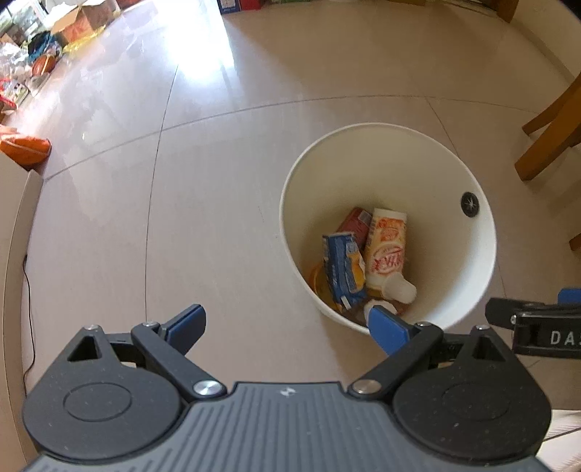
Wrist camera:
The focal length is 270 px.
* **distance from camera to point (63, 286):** 55.4 centimetres.
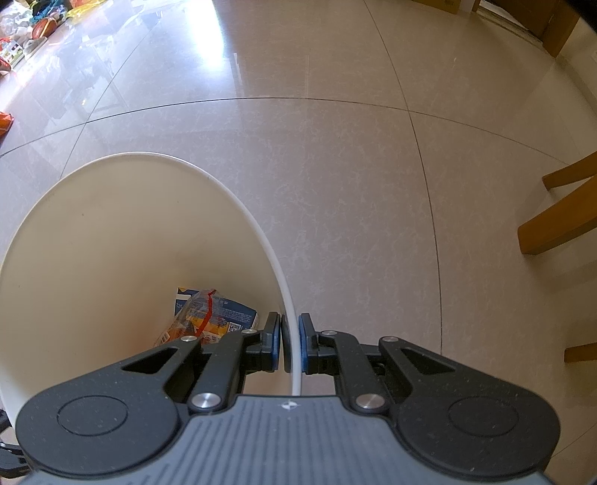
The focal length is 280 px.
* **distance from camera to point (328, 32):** 53.7 centimetres.
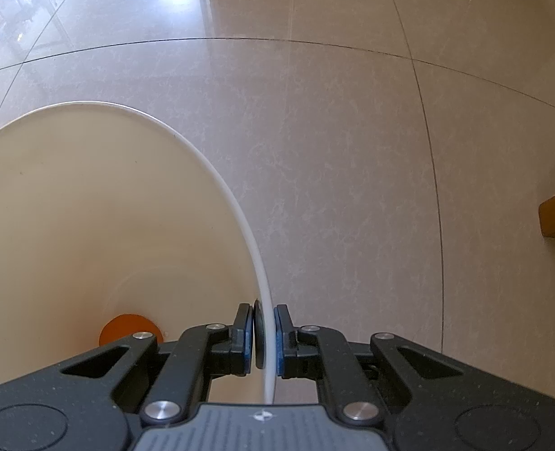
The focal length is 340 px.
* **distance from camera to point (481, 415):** 4.8 centimetres.
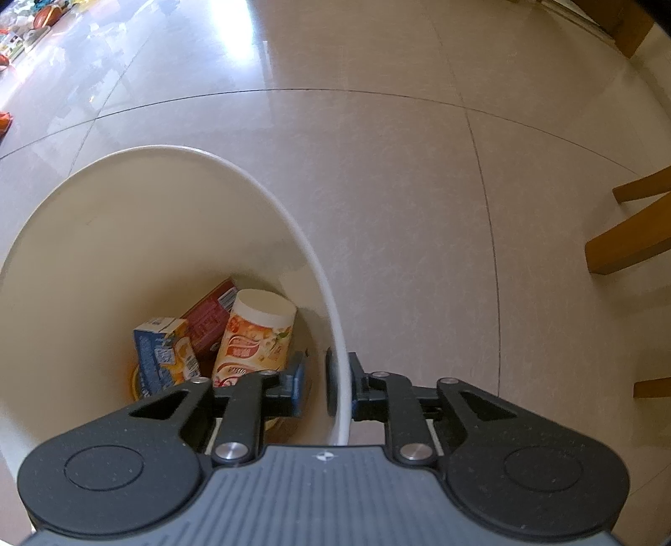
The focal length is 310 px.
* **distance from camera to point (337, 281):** 38.0 centimetres.
